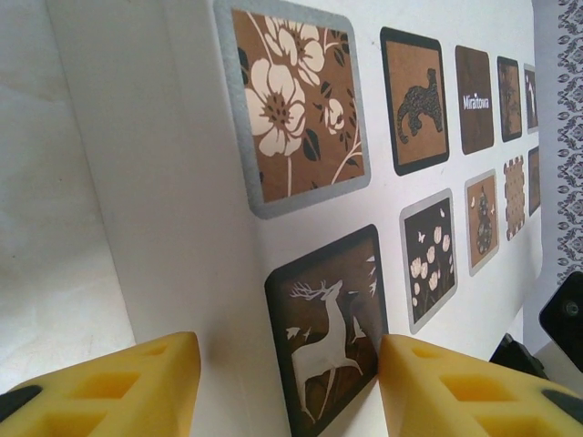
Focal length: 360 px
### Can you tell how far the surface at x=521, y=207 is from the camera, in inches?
about 7.7 inches

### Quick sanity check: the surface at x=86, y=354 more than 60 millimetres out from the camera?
yep

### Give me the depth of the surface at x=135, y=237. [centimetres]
about 10.3 centimetres

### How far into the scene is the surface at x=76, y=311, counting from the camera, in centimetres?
about 11.7 centimetres

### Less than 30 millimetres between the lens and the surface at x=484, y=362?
nope

